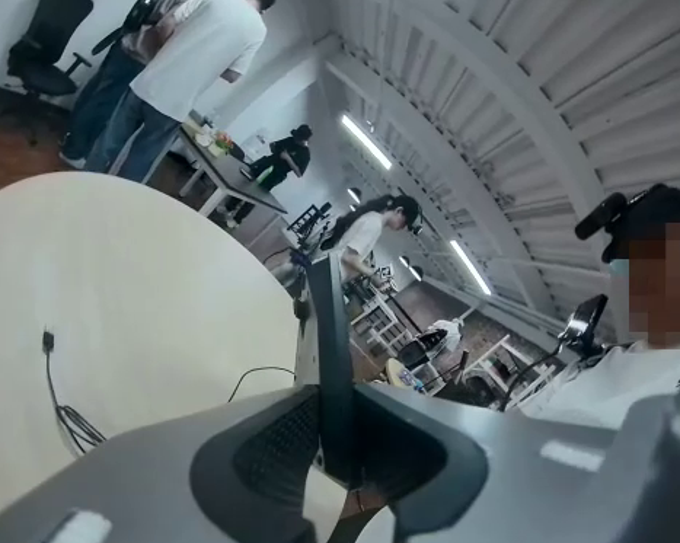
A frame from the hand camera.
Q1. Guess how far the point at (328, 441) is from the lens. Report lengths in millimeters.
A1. The depth is 91 mm.

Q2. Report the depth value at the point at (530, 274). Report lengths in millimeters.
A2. I'd say 2444 mm.

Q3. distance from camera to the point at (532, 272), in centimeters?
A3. 243.5 cm.

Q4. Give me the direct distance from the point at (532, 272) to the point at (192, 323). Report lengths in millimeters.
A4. Just about 3564 mm.

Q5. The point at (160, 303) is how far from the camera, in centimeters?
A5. Roughly 36.6 cm.

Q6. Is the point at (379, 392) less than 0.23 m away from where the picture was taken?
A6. Yes.

